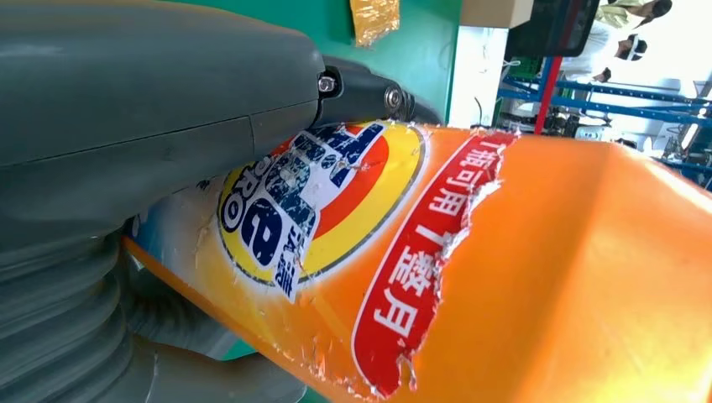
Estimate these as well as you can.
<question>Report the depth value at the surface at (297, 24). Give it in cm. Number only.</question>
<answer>40.7</answer>
